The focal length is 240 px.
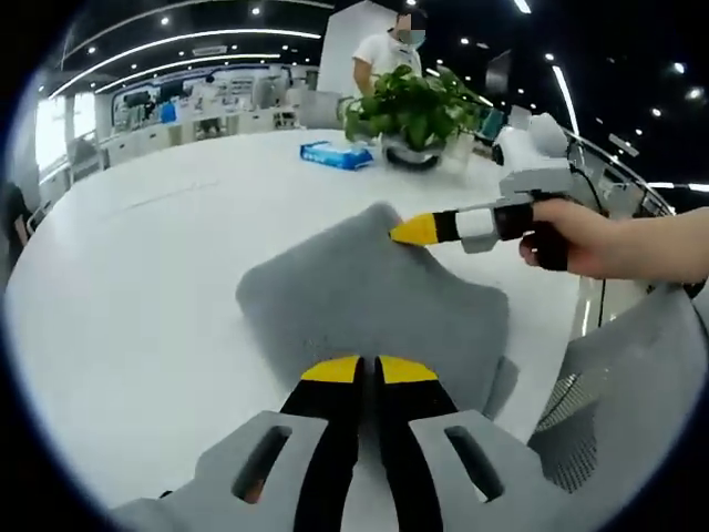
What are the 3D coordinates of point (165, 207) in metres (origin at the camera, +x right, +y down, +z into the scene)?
(-0.339, -0.086, 0.289)

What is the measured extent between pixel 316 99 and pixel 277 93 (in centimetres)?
123.0

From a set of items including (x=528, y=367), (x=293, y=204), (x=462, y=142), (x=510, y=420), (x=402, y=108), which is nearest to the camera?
(x=510, y=420)

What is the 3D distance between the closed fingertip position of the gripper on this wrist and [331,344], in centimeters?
1.6

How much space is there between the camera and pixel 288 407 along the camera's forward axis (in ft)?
0.209

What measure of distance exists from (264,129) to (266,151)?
2.208 metres

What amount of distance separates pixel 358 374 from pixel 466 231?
14.2cm

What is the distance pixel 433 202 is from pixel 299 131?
82.7 centimetres

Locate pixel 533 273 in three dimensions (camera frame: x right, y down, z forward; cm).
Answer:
(27.8, 2.4, 31.2)

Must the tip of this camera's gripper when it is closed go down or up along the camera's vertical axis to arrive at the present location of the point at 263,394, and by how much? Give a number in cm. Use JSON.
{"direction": "down", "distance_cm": 4.1}

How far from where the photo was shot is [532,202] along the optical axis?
0.503ft

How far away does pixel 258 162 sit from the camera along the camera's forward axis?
19.86 inches

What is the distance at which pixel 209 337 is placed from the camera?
152 mm

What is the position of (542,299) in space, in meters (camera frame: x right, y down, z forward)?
(0.254, 0.059, 0.260)

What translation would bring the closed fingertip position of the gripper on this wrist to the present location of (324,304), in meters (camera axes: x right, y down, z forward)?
(-0.021, -0.023, 0.014)

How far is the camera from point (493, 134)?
1.461 meters

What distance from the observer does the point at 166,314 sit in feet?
0.503

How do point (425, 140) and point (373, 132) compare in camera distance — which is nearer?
point (425, 140)

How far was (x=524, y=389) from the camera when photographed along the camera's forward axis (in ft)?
0.500

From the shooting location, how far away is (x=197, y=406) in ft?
0.348

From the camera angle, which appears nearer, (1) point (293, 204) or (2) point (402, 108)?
(1) point (293, 204)

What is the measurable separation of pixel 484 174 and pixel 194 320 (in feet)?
3.575

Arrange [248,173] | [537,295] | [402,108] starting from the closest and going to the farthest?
[537,295] → [248,173] → [402,108]

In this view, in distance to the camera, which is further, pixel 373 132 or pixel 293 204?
pixel 373 132

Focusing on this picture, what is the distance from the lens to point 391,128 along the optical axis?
1.710 feet

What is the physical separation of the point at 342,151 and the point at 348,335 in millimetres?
514

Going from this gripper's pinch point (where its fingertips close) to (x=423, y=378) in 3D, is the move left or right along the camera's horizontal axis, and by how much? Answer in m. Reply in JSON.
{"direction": "right", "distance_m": 0.026}
